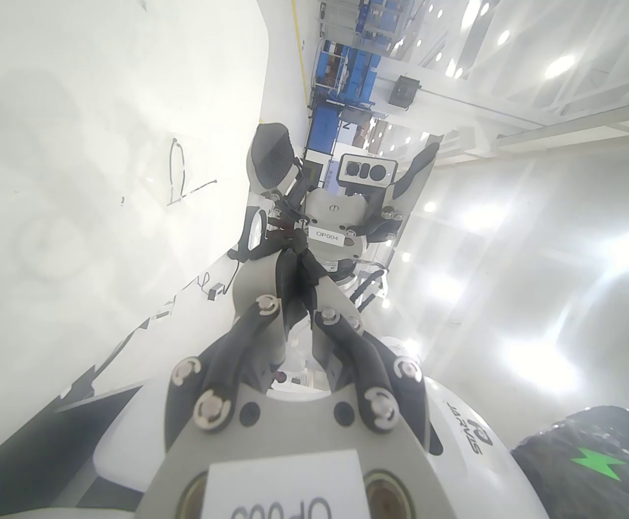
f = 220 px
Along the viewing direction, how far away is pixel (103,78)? Approximately 21.5 centimeters.
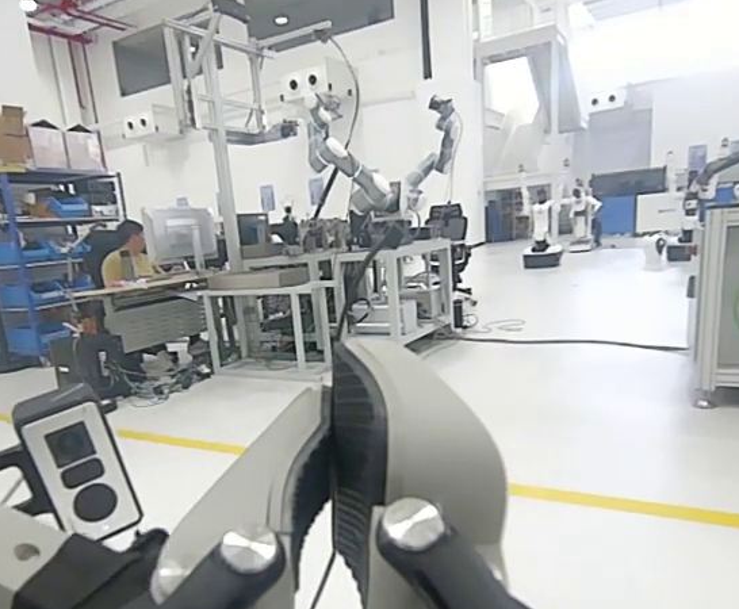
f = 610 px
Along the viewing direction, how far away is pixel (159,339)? Approximately 388.8 centimeters.
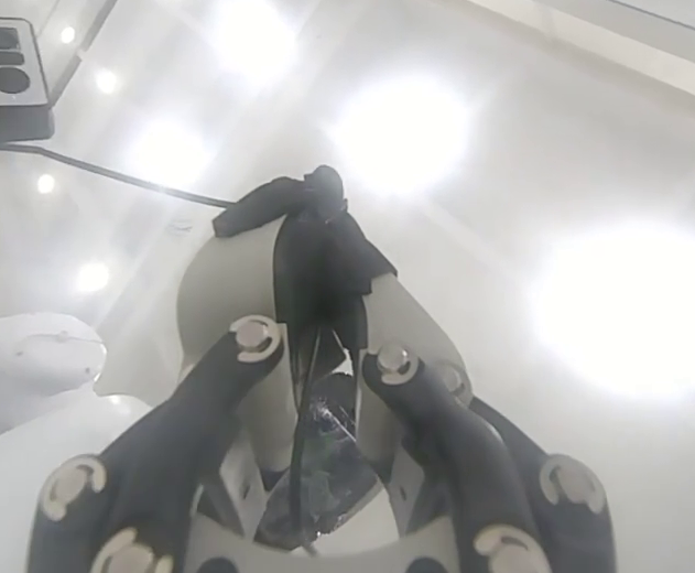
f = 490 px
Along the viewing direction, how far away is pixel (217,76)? Approximately 419.4 centimeters.
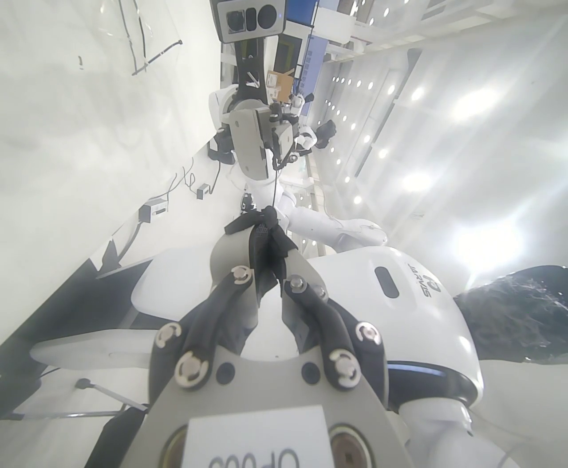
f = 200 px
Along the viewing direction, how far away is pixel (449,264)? Approximately 356.2 centimeters.
